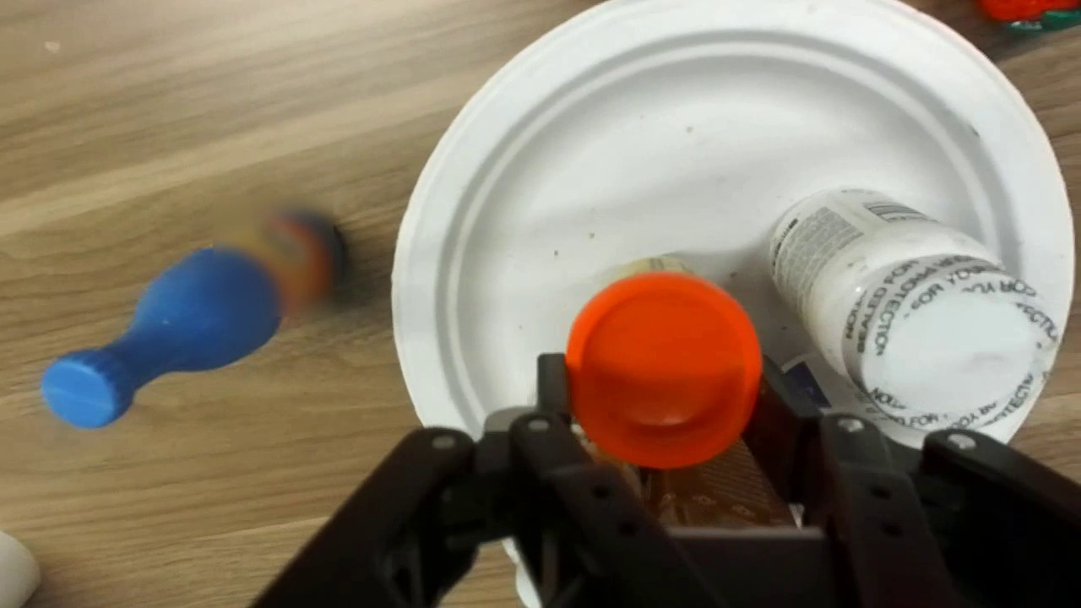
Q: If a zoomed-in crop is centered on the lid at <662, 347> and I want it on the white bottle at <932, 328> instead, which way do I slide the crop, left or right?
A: right
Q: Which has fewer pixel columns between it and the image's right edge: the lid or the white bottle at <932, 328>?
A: the white bottle
